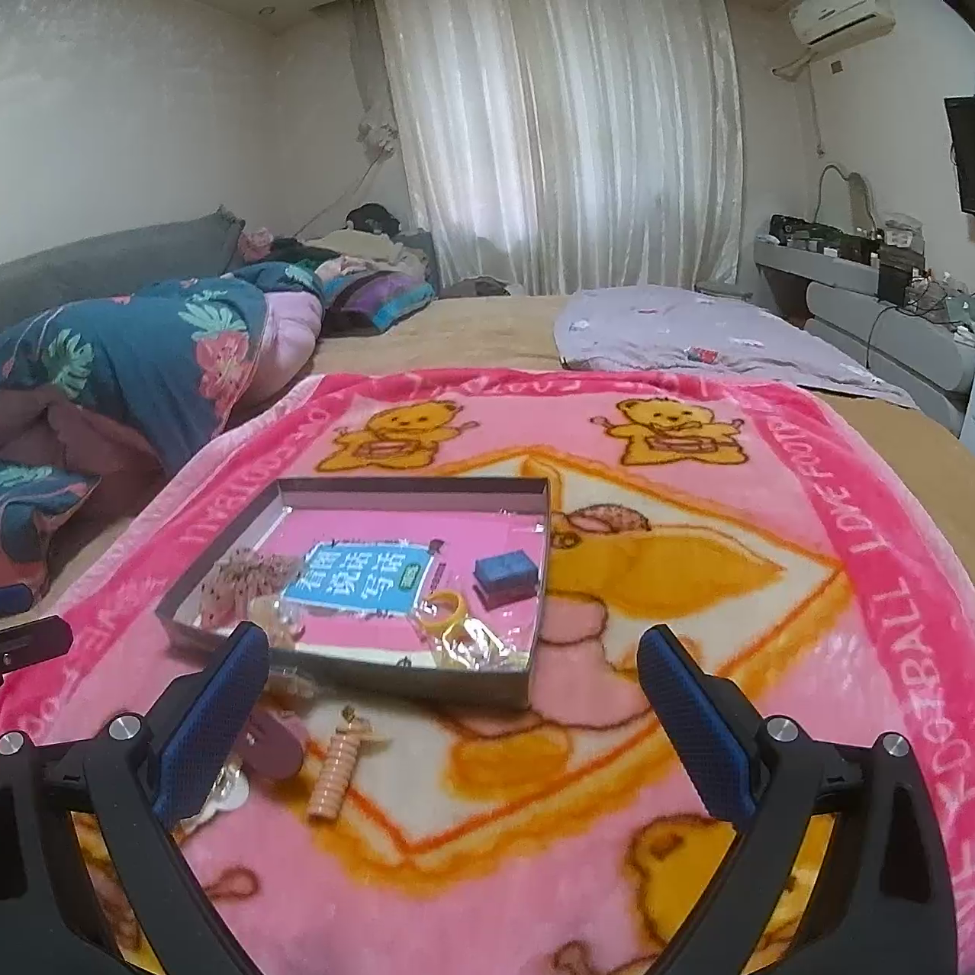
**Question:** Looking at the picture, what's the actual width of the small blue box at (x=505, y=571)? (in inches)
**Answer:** 1.9 in

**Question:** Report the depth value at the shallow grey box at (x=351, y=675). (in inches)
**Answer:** 11.1 in

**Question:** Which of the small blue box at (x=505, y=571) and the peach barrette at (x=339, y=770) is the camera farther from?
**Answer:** the small blue box

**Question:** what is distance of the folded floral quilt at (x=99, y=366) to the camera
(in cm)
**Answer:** 47.6 cm

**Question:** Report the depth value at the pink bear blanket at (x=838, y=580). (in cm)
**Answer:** 30.1 cm

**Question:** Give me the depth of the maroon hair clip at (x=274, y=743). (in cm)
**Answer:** 22.5 cm

